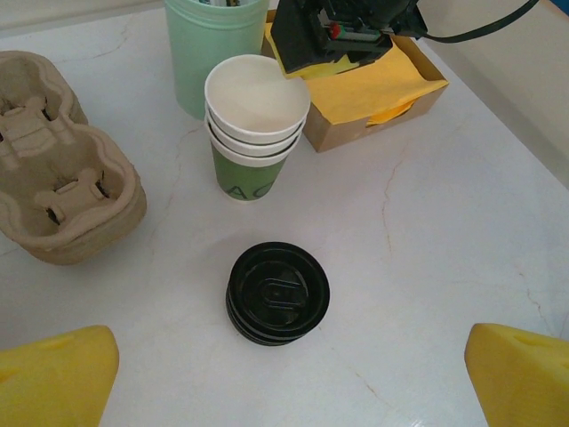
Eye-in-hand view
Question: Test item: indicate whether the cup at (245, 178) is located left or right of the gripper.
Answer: left

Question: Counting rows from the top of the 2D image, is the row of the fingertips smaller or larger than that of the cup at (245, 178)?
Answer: larger

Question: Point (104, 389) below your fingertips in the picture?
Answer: yes

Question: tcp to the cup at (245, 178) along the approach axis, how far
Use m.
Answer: roughly 0.260 m

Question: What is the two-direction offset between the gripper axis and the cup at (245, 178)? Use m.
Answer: left by 0.042 m, down by 0.048 m

